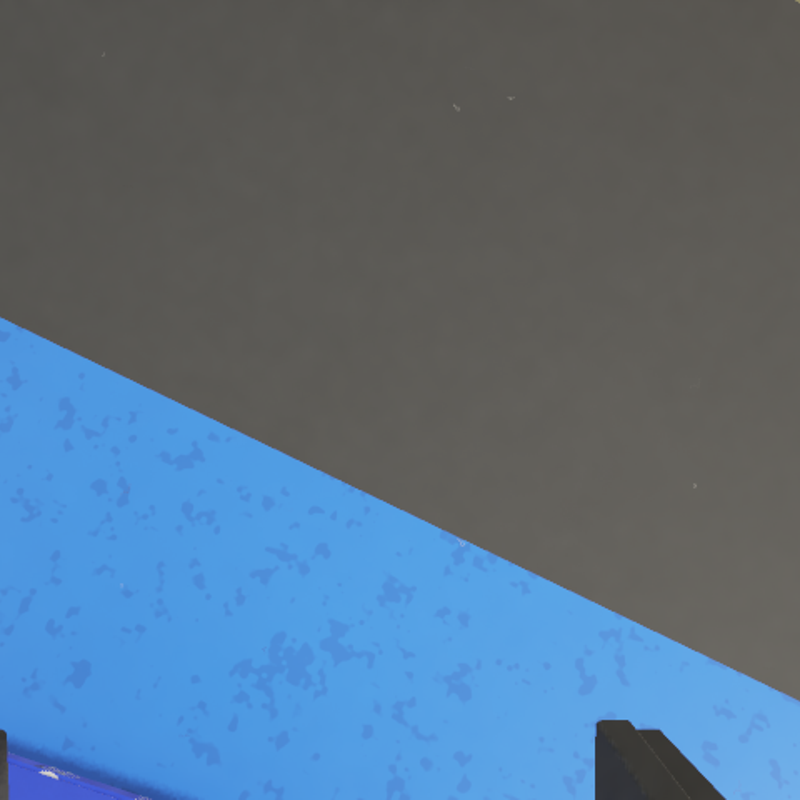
Identify whether the surface at [440, 605] is left or right of the gripper in the image.
=> right
How far forward must the end effector still travel before its fingertips draw even with the surface at [440, 605]? In centimeters, please. Number only.
=> 12.5
how far do I still have to push forward to be even with the surface at [319, 134]
In centimeters, please. Number only.
=> 19.1
